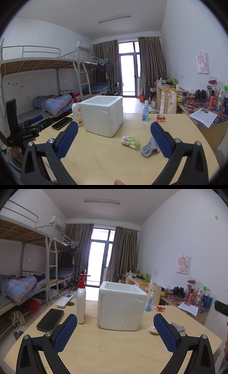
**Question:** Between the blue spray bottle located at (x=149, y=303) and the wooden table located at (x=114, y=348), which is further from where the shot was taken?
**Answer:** blue spray bottle

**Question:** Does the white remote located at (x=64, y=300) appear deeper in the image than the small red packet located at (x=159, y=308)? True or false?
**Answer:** false

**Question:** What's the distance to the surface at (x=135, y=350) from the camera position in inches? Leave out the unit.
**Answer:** 9.0

